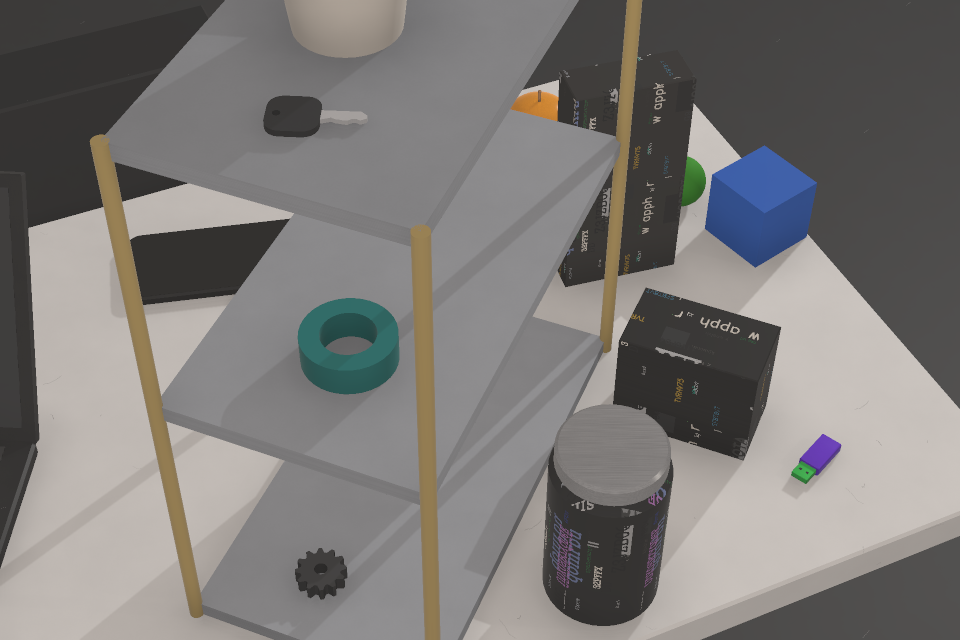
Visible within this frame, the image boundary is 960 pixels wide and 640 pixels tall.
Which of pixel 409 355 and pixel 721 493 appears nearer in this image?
pixel 409 355

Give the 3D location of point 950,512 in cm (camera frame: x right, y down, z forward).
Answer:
(31.0, 12.7, 108.9)

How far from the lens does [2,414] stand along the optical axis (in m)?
1.107

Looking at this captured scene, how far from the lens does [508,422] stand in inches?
44.40

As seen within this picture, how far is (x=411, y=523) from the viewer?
1.067 m

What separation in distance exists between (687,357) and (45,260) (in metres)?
0.503

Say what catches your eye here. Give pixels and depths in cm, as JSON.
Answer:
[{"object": "gear", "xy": [317, 580], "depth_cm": 102.3}, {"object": "phone", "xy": [200, 260], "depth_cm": 124.2}]

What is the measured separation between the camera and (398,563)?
1.045m

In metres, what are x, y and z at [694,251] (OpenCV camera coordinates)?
(0.164, -0.052, 1.263)

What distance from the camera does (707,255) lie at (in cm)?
126.0

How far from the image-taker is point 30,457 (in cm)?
110.5

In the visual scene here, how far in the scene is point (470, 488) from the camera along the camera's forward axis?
108.7 centimetres

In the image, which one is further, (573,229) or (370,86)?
(573,229)

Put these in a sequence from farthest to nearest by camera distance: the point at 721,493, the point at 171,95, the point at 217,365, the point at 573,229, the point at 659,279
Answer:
the point at 659,279 → the point at 721,493 → the point at 573,229 → the point at 217,365 → the point at 171,95

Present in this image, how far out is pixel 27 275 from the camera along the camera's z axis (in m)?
1.077

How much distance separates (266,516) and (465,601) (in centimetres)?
14.5

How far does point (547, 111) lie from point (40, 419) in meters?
0.453

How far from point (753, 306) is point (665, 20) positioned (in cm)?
181.0
